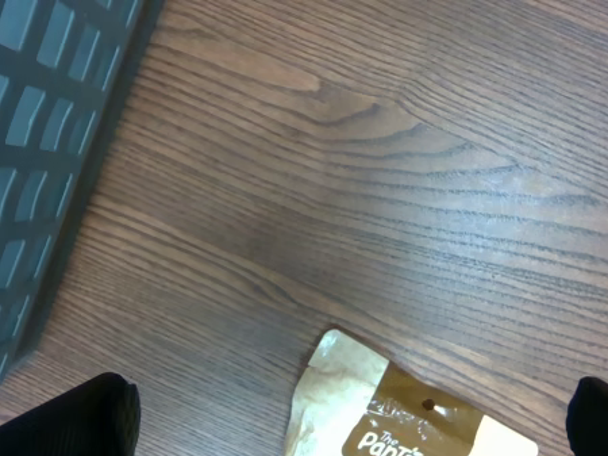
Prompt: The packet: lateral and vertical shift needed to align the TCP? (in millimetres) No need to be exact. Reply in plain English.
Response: Aiming the tool tip at the packet without moving forward requires 25 millimeters to the right and 144 millimeters down.

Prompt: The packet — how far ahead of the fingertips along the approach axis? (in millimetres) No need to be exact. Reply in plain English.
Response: For the fingertips to be even with the packet, the arm must advance 116 millimeters.

